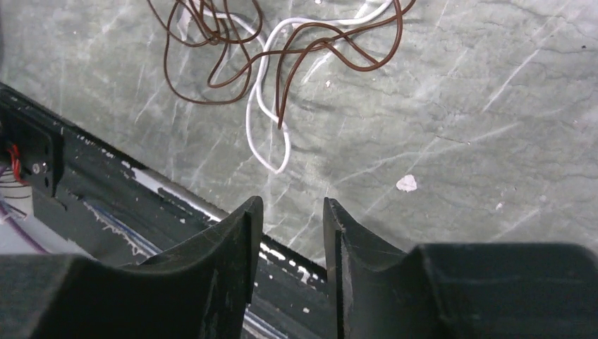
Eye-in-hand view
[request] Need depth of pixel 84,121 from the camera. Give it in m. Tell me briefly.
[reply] Roughly 0.277 meters from the viewpoint.
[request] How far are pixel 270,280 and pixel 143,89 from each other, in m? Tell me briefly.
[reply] roughly 0.173 meters
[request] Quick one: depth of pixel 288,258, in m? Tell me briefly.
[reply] Roughly 0.205 meters.
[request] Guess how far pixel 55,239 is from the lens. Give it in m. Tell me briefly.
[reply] Close to 0.338 meters.
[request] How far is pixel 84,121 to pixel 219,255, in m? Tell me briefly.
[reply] Straight line: 0.272 meters.
